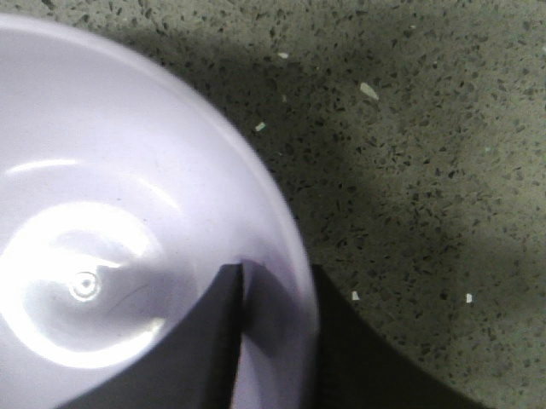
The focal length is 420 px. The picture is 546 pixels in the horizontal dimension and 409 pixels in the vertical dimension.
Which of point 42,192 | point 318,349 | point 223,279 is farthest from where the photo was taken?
point 42,192

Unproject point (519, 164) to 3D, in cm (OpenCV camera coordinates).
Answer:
(8.7, -0.9, 14.9)

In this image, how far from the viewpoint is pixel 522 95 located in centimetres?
14.8

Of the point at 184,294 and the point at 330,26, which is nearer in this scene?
the point at 184,294

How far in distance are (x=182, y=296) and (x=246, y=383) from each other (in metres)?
0.04

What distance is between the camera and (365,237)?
5.81 inches

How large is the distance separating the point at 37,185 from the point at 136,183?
0.03m

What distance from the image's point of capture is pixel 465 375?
5.94 inches

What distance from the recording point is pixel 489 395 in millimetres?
151

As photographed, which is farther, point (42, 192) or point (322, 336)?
point (42, 192)

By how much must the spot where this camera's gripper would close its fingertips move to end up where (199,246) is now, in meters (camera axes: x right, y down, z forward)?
(-0.024, -0.012, 0.019)

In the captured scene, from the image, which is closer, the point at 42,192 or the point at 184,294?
the point at 184,294

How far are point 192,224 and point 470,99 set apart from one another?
10.4 cm

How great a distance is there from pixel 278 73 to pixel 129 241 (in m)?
0.07

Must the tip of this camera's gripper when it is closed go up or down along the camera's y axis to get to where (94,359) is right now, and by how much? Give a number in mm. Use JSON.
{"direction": "down", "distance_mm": 23}

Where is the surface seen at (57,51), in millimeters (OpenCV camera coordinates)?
(-46, -30, 92)

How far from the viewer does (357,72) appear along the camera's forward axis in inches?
5.71

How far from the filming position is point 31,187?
13.6cm

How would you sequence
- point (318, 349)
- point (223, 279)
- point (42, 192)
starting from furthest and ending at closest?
point (42, 192) > point (223, 279) > point (318, 349)

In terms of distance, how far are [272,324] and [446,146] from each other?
9.0cm

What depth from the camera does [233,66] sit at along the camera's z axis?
142 millimetres

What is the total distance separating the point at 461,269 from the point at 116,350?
0.12 metres

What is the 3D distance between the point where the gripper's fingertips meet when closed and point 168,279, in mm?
41

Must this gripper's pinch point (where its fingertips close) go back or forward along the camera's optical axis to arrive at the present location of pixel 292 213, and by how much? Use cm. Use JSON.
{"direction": "forward", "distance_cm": 2.6}

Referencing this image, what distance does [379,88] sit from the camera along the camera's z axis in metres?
0.15

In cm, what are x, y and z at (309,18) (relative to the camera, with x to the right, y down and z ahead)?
(1.3, -5.8, 14.3)

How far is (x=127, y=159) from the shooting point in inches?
5.15
